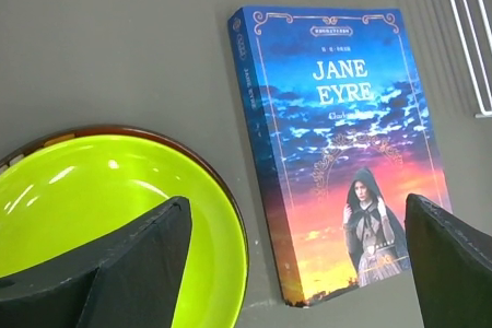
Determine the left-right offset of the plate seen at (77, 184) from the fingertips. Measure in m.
The left/right gap between the gripper fingers and the plate seen at (77, 184) measures 0.125 m left.
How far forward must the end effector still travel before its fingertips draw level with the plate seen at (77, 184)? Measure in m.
The axial distance from the jaws to the plate seen at (77, 184) is 0.060 m.
